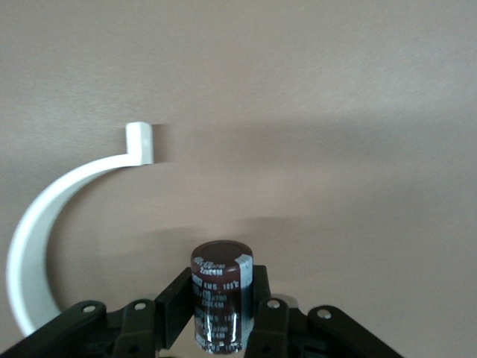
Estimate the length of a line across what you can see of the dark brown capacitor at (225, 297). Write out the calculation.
True size ≈ 2.6 cm
Edge pixels: (194, 297), (252, 297)
Size in pixels = 252 − 194 = 58 px
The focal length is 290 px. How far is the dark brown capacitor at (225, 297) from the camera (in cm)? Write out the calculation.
Distance = focal length × true size / size in pixels = 290 × 2.6 / 58 = 13.0 cm
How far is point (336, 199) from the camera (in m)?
0.20
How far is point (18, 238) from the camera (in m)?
0.17
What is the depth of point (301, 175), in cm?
19.9
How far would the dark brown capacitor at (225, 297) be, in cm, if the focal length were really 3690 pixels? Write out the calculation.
Distance = focal length × true size / size in pixels = 3690 × 2.6 / 58 = 165.4 cm
